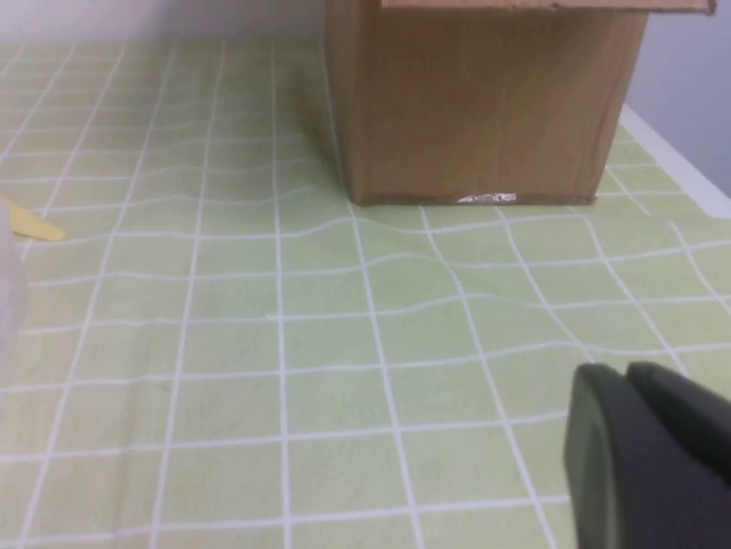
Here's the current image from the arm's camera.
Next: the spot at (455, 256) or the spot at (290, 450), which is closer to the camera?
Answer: The spot at (290, 450).
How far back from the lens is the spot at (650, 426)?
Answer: About 73 mm.
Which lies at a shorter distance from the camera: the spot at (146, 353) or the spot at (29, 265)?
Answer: The spot at (146, 353).
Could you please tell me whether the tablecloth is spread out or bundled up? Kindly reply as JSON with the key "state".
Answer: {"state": "spread out"}
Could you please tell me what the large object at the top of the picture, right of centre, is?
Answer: It is a brown cardboard box.
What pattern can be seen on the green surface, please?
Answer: A grid of white lines
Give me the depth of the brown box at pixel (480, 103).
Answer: About 407 mm.
